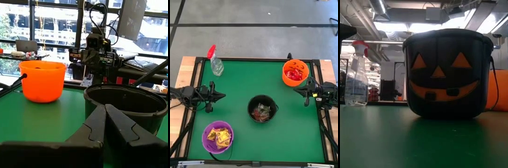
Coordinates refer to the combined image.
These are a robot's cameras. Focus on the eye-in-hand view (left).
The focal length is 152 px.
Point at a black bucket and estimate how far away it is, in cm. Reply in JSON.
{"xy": [126, 105], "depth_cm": 41.4}
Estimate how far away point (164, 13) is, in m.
3.001
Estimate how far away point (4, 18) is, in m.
3.189
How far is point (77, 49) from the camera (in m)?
0.591
